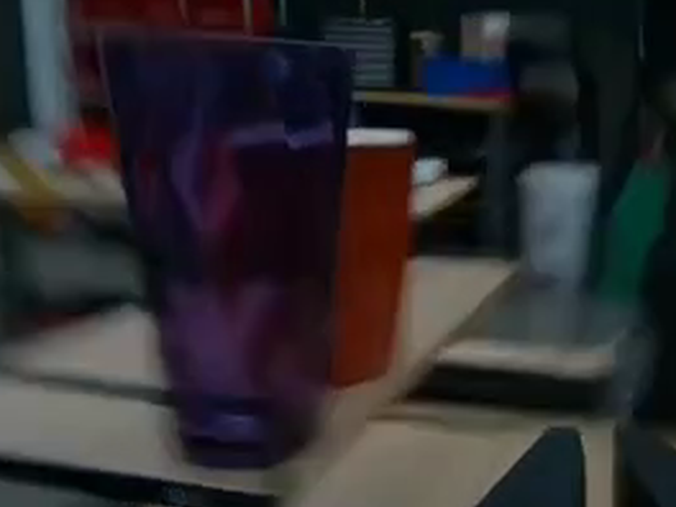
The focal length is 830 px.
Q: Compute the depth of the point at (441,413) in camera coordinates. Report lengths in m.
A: It's 0.751m away.
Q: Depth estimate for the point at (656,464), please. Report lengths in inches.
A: Close to 3.3in.
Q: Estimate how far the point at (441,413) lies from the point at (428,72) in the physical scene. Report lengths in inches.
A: My estimate is 137.6in.
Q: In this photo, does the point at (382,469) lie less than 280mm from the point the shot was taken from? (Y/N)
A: N
